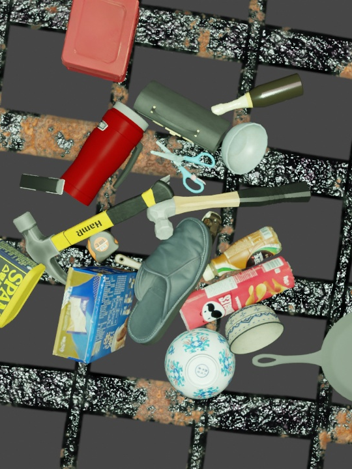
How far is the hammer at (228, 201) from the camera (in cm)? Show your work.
Edge pixels: (153, 223), (304, 182)
Actual span across the view ≈ 30.6 cm
Span in pixels = √((304 - 153)² + (223 - 182)²) = 156 px
Focal length ≈ 600 px
Depth = focal length · actual span / span in pixels = 600 · 30.6 / 156 = 117.7 cm
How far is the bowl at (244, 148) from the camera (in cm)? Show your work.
Edge pixels: (244, 122), (244, 174)
Actual span across the view ≈ 10.2 cm
Span in pixels = 174 - 122 = 52 px
Depth = focal length · actual span / span in pixels = 600 · 10.2 / 52 = 117.7 cm
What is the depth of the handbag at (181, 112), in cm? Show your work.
Edge pixels: (138, 94), (223, 138)
Actual span across the view ≈ 17.6 cm
Span in pixels = √((223 - 138)² + (138 - 94)²) = 96 px
Depth = focal length · actual span / span in pixels = 600 · 17.6 / 96 = 110.0 cm
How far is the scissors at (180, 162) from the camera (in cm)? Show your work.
Edge pixels: (155, 141), (213, 167)
Actual span across the view ≈ 12.7 cm
Span in pixels = √((213 - 155)² + (167 - 141)²) = 64 px
Depth = focal length · actual span / span in pixels = 600 · 12.7 / 64 = 119.1 cm
